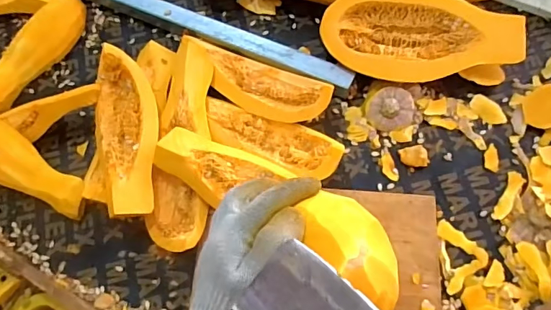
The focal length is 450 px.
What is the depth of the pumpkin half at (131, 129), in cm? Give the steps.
Endpoints: (121, 49), (121, 216)
True size ≈ 27.1 cm
Apparent size = 216 - 49 = 167 px
Distance from the camera = focal length · true size / apparent size = 450 · 27.1 / 167 = 73.0 cm
